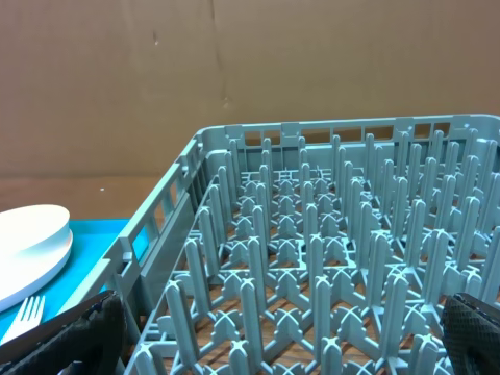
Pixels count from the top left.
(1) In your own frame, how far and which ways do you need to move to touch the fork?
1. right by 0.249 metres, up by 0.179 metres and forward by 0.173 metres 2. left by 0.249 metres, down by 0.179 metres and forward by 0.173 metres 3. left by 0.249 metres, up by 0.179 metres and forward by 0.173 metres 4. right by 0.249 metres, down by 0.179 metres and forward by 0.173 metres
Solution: 2. left by 0.249 metres, down by 0.179 metres and forward by 0.173 metres
